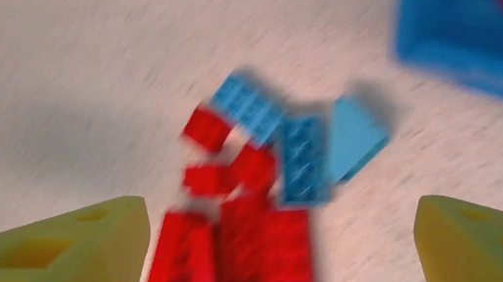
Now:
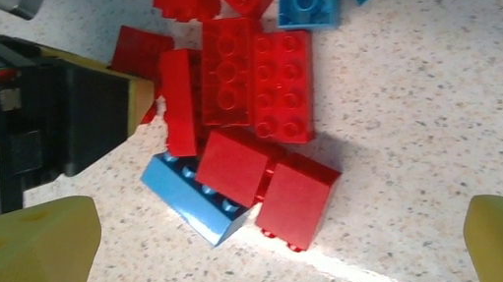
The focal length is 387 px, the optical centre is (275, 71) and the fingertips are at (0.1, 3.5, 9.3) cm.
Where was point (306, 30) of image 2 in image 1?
[304, 207]
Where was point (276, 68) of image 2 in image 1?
[283, 241]
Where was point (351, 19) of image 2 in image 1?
[339, 196]
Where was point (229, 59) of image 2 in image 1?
[245, 233]
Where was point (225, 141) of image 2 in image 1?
out of view
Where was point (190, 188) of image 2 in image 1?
out of view
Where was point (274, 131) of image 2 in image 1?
out of view
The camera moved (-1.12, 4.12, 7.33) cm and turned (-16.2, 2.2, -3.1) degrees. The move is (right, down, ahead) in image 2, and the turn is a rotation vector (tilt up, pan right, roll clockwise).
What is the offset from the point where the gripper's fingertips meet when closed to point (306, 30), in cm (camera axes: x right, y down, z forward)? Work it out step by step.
In image 1: (304, 207)
Lens distortion: small
Corrected for the turn = (304, 207) rotated by (16.2, -2.2, 3.1) degrees = (284, 93)
Shift in y = 93 - 30 = 63 px
Pixels from centre = 93 - 71 = 22 px
Depth = (focal length × move down - pixels from centre × move ahead) / shift = (387 × 4.12 - 22 × 7.33) / 63 = (1594.44 - 161.26) / 63 = 1433.18 / 63 = 22.7 cm
Right of the camera = (x - centre x) × depth / focal length = (306 - 275) × 22.7 / 387 = 1.8 cm
Down from the camera = (y - centre y) × depth / focal length = (30 - 71) × 22.7 / 387 = -2.4 cm
Offset = (right, down, depth) - fingertips = (1.8, -2.4, 22.7) - (0.1, 3.5, 9.3) = (1.7, -5.9, 13.4) cm
Would closing now pinch that exact spot? no
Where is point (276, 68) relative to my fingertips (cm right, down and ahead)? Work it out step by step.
In image 1: (283, 241)
Lens distortion: small
Corrected for the turn = (283, 241) rotated by (16.2, -2.2, 3.1) degrees = (262, 122)
Shift in y = 122 - 68 = 54 px
Pixels from centre = 122 - 71 = 51 px
Depth = (focal length × move down - pixels from centre × move ahead) / shift = (387 × 4.12 - 51 × 7.33) / 54 = (1594.44 - 373.83) / 54 = 1220.61 / 54 = 22.6 cm
Right of the camera = (x - centre x) × depth / focal length = (276 - 275) × 22.6 / 387 = 0.1 cm
Down from the camera = (y - centre y) × depth / focal length = (68 - 71) × 22.6 / 387 = -0.2 cm
Offset = (right, down, depth) - fingertips = (0.1, -0.2, 22.6) - (0.1, 3.5, 9.3) = (0.0, -3.7, 13.3) cm
Would closing now pinch that exact spot? no
